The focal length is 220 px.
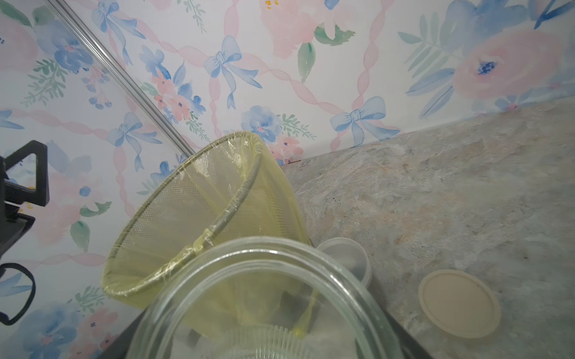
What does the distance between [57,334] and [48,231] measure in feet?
0.870

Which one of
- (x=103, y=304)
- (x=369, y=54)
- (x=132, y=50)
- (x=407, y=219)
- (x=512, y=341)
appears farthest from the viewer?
(x=132, y=50)

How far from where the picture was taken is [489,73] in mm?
479

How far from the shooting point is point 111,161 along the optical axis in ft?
2.262

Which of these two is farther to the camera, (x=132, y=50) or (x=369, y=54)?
(x=132, y=50)

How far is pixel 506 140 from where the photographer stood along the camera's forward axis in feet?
1.414

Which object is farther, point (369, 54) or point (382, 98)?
point (382, 98)

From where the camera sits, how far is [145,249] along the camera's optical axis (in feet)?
1.071

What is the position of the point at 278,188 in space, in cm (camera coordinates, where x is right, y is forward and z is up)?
(-1.3, 27.3, -1.1)

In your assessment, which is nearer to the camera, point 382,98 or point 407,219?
point 407,219

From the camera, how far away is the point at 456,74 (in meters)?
0.496

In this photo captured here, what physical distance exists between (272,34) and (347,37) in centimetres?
18.2

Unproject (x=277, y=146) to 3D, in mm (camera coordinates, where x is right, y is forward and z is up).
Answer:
(-39, 771, 110)

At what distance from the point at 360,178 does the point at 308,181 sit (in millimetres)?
151

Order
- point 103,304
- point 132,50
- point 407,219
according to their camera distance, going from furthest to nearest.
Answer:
point 132,50 > point 103,304 > point 407,219

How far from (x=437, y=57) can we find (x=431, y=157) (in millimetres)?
196

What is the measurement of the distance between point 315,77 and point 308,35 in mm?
93

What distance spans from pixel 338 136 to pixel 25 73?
0.898m

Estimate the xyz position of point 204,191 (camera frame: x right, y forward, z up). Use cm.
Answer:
(-16.4, 41.0, -2.3)

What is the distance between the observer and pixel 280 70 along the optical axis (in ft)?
1.960

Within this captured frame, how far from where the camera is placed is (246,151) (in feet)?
1.098

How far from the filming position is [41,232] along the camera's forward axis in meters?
0.524

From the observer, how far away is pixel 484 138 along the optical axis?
0.457 meters
